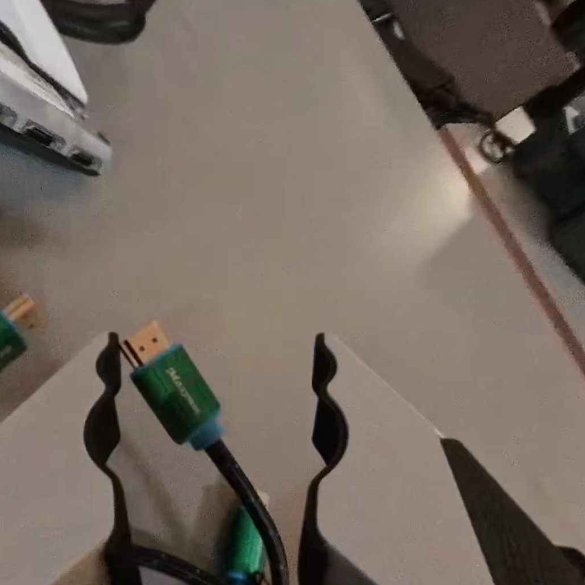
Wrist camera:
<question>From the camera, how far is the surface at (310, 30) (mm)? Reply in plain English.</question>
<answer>The surface at (310, 30) sits 412 millimeters from the camera.</answer>
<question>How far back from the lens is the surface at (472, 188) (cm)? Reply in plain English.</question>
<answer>The camera is separated from the surface at (472, 188) by 43.8 centimeters.</answer>
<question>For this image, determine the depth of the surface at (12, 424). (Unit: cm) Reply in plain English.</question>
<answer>The z-distance from the camera to the surface at (12, 424) is 8.4 centimeters.</answer>
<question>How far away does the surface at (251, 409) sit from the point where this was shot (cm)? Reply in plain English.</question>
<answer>In camera coordinates, the surface at (251, 409) has a depth of 21.2 centimeters.</answer>
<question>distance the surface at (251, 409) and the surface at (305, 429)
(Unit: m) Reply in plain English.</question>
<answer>The estimated distance from the surface at (305, 429) to the surface at (251, 409) is 0.031 meters.</answer>
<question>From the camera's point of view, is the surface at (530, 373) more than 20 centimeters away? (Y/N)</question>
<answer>Y</answer>
